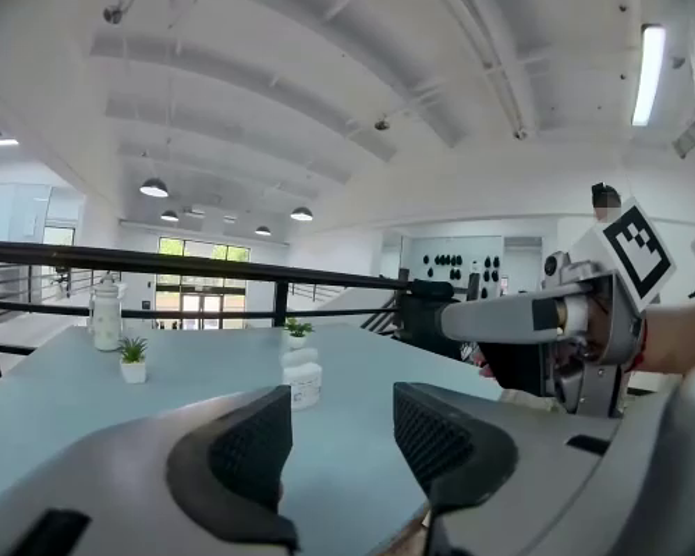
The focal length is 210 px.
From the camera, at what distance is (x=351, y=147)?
4116 mm

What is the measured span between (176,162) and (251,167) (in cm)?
188.5

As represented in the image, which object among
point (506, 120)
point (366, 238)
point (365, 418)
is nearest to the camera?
point (365, 418)

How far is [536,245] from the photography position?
152.25 inches

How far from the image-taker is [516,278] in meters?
4.231

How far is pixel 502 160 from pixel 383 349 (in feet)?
12.412

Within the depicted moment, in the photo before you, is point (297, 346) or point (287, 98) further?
point (287, 98)

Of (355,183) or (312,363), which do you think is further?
(355,183)

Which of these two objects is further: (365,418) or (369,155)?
(369,155)

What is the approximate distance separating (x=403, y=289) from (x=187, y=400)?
152.1cm

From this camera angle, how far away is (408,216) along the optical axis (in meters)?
4.009

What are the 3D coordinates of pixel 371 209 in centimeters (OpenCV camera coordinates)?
(54.7, -158.5, 474.0)

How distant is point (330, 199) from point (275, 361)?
5.838m

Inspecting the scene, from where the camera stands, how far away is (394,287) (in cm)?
157.6

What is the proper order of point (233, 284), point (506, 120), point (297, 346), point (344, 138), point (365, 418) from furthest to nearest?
point (233, 284)
point (344, 138)
point (506, 120)
point (297, 346)
point (365, 418)

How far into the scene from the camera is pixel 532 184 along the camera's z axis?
7.901 ft

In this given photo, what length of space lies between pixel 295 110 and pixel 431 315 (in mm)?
3666

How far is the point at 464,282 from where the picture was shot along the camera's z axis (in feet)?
16.110

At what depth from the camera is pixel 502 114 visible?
233.9 cm

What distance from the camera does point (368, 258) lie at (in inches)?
194.87

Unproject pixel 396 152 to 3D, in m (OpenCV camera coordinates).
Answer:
(1.081, -2.800, 4.257)

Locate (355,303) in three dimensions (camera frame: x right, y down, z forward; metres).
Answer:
(0.121, 0.363, 3.018)

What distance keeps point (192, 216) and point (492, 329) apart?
7.413 metres
